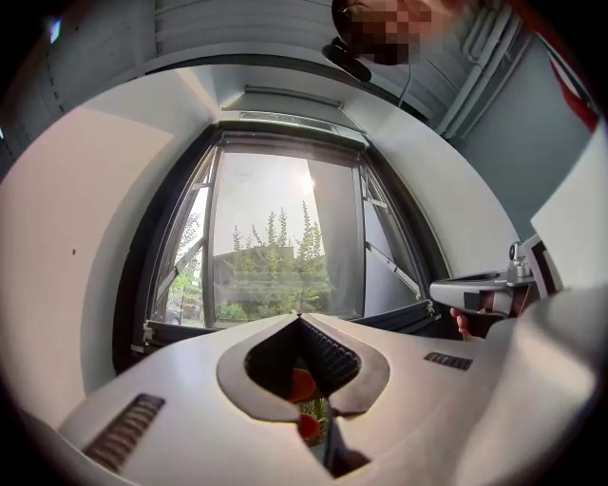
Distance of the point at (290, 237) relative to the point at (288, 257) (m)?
0.083m.

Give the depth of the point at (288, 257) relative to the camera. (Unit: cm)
58.5cm.

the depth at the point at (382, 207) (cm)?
54.5cm.

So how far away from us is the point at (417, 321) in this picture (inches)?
10.5in.

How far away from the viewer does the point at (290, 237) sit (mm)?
593mm.

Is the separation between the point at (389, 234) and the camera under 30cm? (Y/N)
N.

